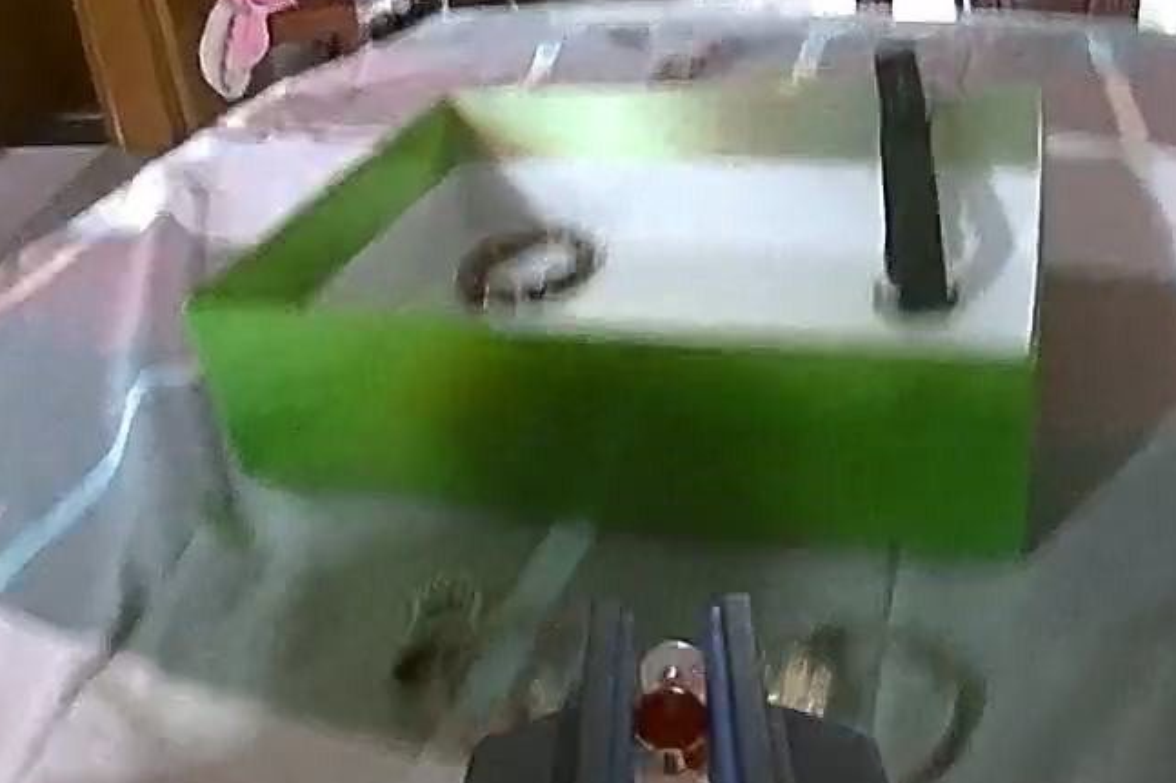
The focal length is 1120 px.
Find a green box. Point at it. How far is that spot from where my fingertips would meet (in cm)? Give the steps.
Where the fingertips would meet: pixel (688, 658), depth ~ 12.9 cm
Green box: pixel (829, 418), depth ~ 29.9 cm
Forward = object depth - fingertip depth = 29.9 - 12.9 = 17.0 cm
Right of the fingertips ~ 3.9 cm
Down from the fingertips ~ -1.8 cm
Distance = sqrt(forward**2 + right**2 + down**2) = sqrt(17.0**2 + 3.9**2 + (-1.8)**2) = 17.5 cm
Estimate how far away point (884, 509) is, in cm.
31.2
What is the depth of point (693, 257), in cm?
49.5
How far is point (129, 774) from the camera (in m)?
0.271
